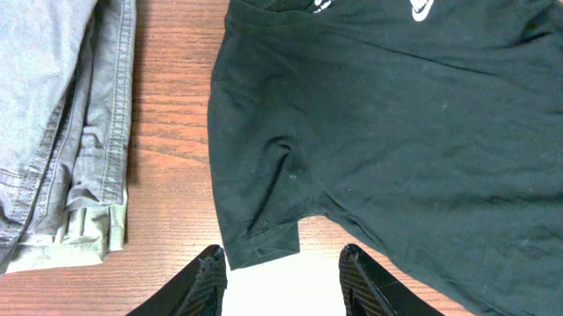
Question: To place the logo at pixel 419,12 at the black T-shirt at pixel 385,102, would a person move it down or up in the picture?
Answer: Down.

Question: is the robot hand on the right or left of the logo at pixel 419,12 in this shot?
Answer: Left.

Question: State whether the fingertips appear to the right or left of the black T-shirt at pixel 385,102 in the image.
Answer: Left.

